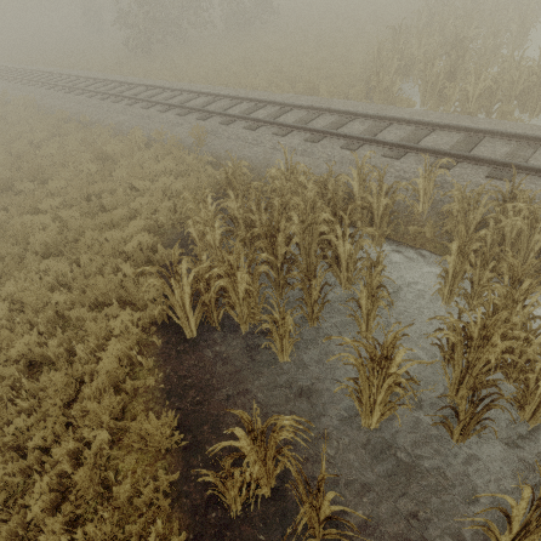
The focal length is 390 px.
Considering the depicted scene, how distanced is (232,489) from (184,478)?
1.37 meters

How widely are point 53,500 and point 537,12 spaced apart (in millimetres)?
28926

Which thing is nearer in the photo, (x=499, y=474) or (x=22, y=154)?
(x=499, y=474)

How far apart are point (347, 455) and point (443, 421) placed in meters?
1.42

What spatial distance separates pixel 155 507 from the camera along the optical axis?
481 centimetres

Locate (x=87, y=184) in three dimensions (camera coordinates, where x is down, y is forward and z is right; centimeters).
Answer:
(-258, 1137, -553)

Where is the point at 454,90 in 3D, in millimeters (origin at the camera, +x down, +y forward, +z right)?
(-5383, 12066, 5439)

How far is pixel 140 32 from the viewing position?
24.8 m

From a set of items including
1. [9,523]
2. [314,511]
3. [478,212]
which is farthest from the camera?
[478,212]

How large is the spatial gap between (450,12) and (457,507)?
18922 mm

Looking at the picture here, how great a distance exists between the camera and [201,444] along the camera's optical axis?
17.8ft

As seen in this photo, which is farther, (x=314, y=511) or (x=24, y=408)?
(x=24, y=408)

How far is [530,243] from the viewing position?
6689 millimetres

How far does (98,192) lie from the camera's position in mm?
11249

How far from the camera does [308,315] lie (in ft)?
21.9

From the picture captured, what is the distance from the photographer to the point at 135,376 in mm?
6394

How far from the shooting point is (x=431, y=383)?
593 cm

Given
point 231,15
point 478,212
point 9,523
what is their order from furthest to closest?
1. point 231,15
2. point 478,212
3. point 9,523

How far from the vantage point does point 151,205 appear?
9986 millimetres

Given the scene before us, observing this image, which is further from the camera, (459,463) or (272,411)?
(272,411)

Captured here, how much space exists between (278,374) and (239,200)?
3440mm
